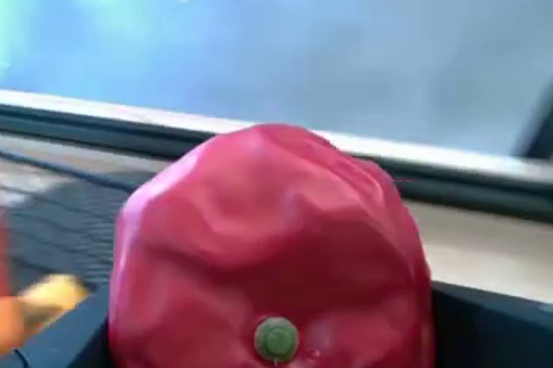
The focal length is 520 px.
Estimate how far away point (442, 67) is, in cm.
145.1
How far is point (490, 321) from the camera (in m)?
0.074
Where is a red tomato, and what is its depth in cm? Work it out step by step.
Position in the image: (268, 309)
Edges: (109, 312), (431, 312)
Apparent size = 431 - 109 = 322 px
Real size ≈ 5.1 cm
Distance from the camera = focal length · real size / apparent size = 520 · 5.1 / 322 = 8.2 cm
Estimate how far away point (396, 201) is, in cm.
8.6
